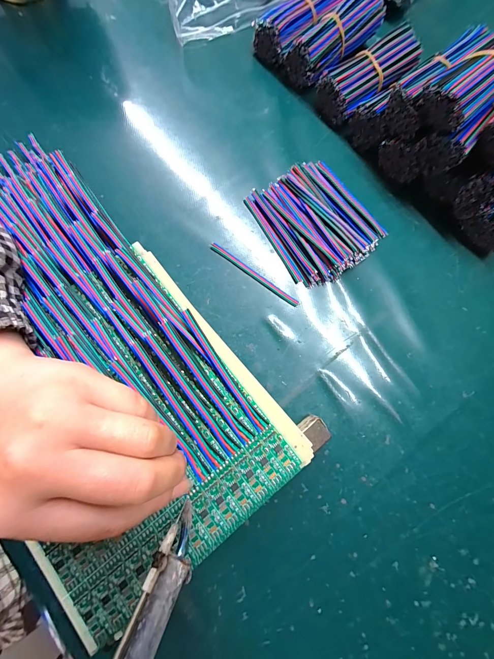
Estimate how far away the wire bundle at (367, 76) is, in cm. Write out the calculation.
Edge pixels: (318, 113), (414, 34)
True size ~ 12.3 cm
Size in the image = sqrt((414 - 318)**2 + (113 - 34)**2) = 124 px
Focal length ~ 290 px
Depth = focal length * true size / size in the image = 290 * 12.3 / 124 = 28.8 cm
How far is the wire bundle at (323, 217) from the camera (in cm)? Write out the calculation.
Edge pixels: (289, 169), (352, 268)
True size ~ 10.7 cm
Size in the image = sqrt((352 - 289)**2 + (268 - 169)**2) = 117 px
Depth = focal length * true size / size in the image = 290 * 10.7 / 117 = 26.5 cm
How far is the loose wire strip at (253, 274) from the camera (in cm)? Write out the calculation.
Edge pixels: (210, 244), (297, 305)
True size ~ 9.6 cm
Size in the image = sqrt((297 - 210)**2 + (305 - 244)**2) = 106 px
Depth = focal length * true size / size in the image = 290 * 9.6 / 106 = 26.3 cm
